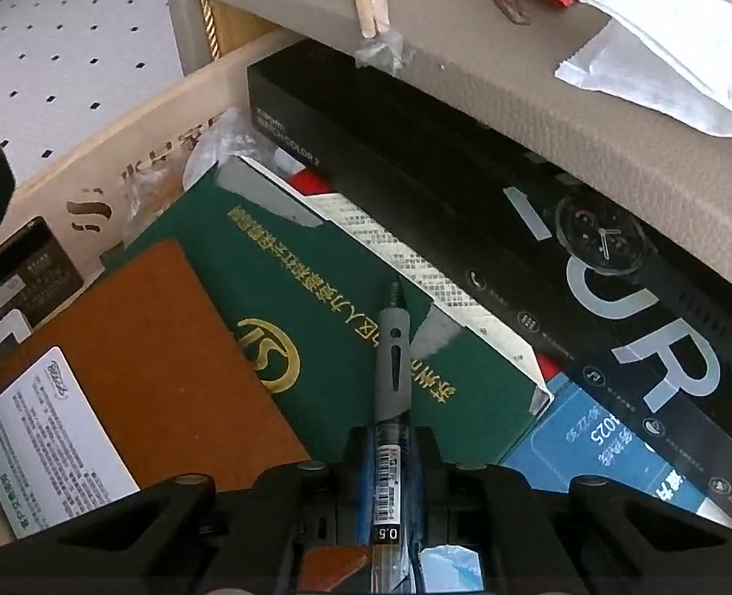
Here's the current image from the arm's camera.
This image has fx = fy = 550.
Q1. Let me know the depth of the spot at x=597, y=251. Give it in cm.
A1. 17.0 cm

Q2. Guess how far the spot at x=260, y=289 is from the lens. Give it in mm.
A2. 196 mm

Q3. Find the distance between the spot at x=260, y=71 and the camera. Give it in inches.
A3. 8.3 in

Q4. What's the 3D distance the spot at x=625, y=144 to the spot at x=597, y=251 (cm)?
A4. 5.5 cm

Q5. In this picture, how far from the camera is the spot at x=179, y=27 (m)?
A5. 0.234 m

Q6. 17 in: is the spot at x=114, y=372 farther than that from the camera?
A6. no

